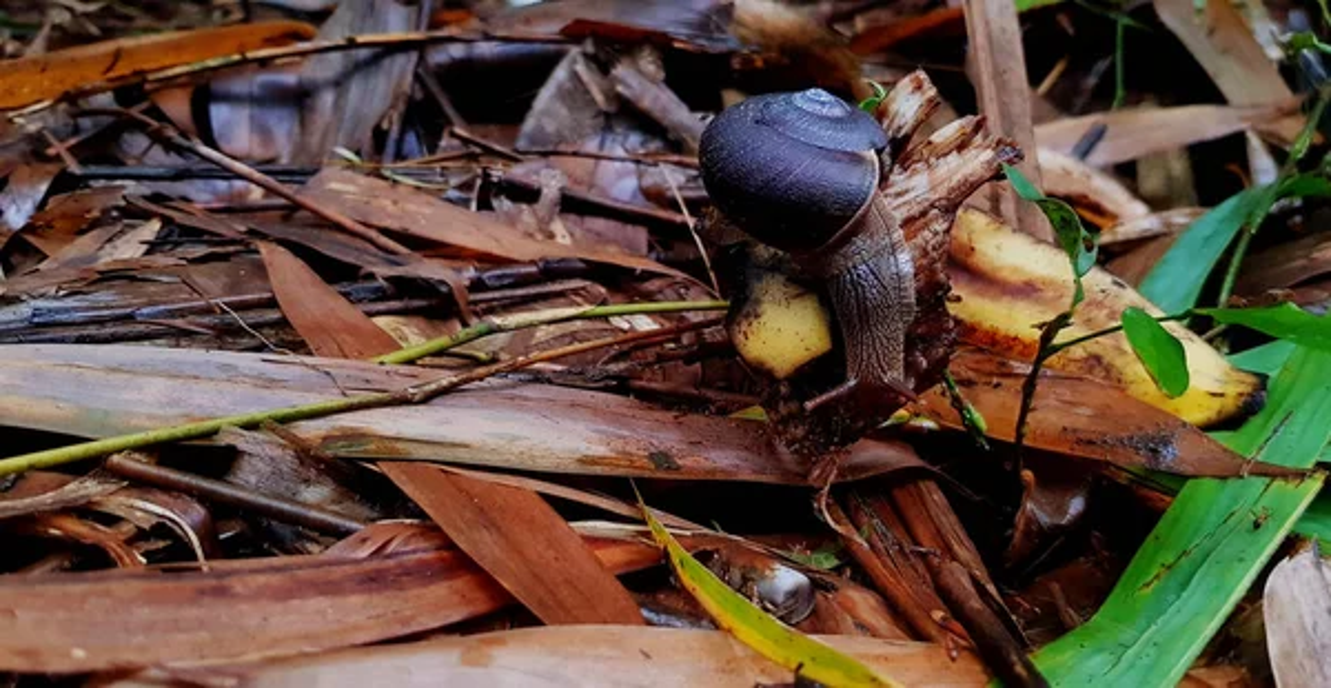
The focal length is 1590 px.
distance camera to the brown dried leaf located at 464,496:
347 millimeters
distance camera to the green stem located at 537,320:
401 millimeters
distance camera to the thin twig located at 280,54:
499 millimeters
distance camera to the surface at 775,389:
366 millimeters
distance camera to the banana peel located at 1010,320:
399 millimeters
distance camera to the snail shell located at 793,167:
339 millimeters
